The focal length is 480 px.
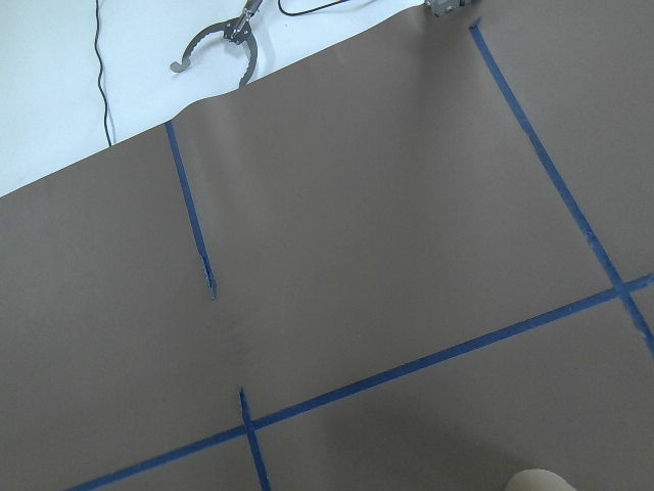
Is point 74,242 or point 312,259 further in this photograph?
point 74,242

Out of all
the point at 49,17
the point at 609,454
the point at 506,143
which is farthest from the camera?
the point at 49,17

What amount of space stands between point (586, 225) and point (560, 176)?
0.190ft

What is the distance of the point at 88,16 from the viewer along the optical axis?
0.758m

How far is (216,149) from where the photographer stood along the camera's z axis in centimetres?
60.9

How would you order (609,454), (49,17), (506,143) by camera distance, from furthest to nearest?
1. (49,17)
2. (506,143)
3. (609,454)

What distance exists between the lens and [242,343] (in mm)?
537

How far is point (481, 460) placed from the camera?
0.455m

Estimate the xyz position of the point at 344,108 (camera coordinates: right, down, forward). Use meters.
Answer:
(0.022, -0.176, 0.582)

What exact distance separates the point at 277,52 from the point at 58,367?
0.487 meters

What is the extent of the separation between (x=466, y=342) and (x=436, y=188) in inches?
6.63

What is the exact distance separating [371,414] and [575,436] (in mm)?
190

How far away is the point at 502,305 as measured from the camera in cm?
48.5

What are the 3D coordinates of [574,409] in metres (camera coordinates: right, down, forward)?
(0.232, 0.145, 0.448)

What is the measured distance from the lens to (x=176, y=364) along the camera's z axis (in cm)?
54.8

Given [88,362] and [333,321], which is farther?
[88,362]

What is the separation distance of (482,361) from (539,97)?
295 mm

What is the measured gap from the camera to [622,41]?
20.59 inches

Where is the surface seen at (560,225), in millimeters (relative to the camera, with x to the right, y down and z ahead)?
(239, -30, 491)

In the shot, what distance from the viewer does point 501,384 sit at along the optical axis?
46.8cm

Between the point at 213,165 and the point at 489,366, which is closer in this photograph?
the point at 489,366

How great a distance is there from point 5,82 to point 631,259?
0.905 m

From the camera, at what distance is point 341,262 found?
0.534 m
